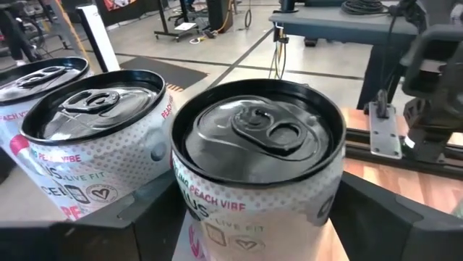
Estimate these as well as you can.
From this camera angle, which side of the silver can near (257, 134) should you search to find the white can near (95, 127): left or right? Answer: Left
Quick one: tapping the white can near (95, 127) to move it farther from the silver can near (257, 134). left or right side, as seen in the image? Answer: Right
